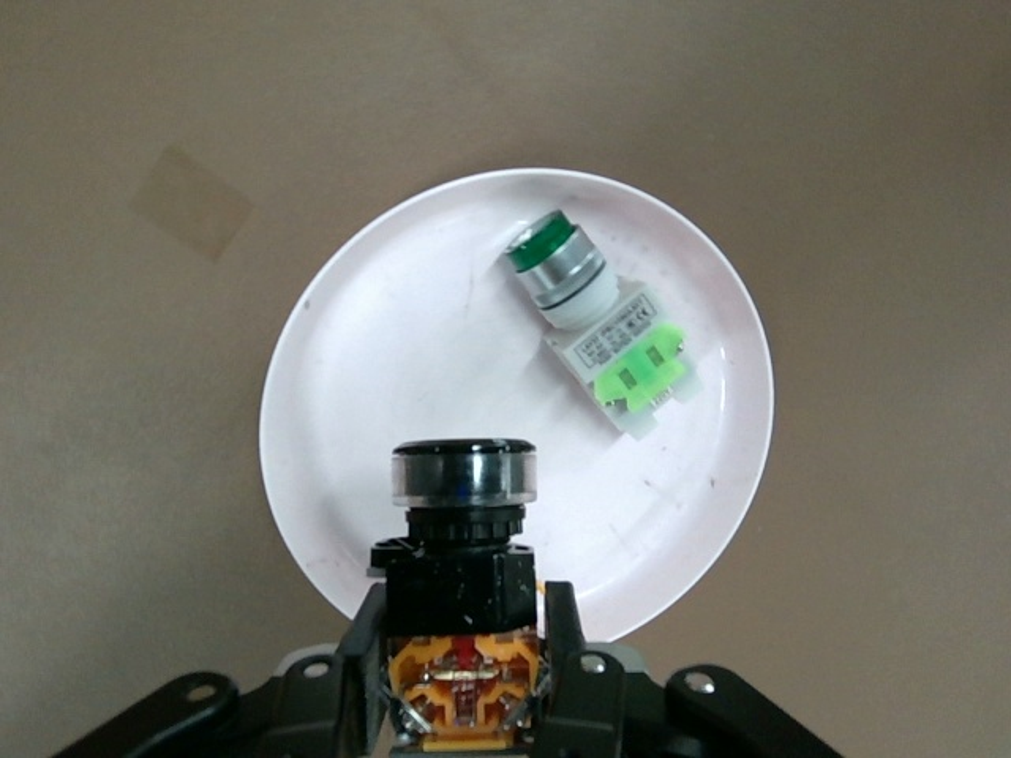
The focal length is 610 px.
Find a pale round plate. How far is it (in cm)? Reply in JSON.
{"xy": [408, 340], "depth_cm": 21.5}
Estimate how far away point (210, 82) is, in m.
0.185
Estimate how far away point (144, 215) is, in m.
0.190
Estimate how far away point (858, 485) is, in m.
0.273
